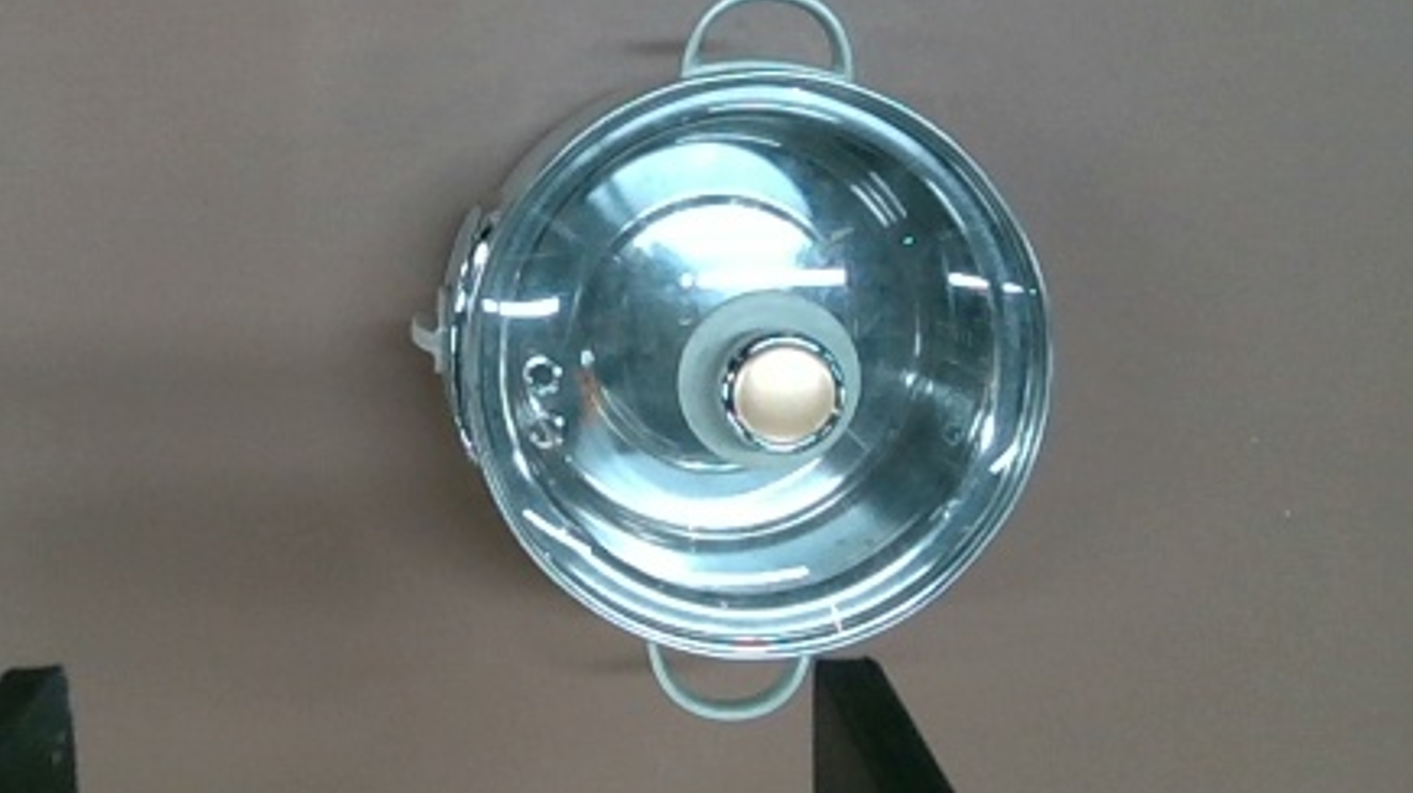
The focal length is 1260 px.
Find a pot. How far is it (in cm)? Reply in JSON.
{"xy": [751, 385], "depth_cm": 46.6}
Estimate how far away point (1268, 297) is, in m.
0.642
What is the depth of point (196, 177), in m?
0.633
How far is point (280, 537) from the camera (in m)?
0.644
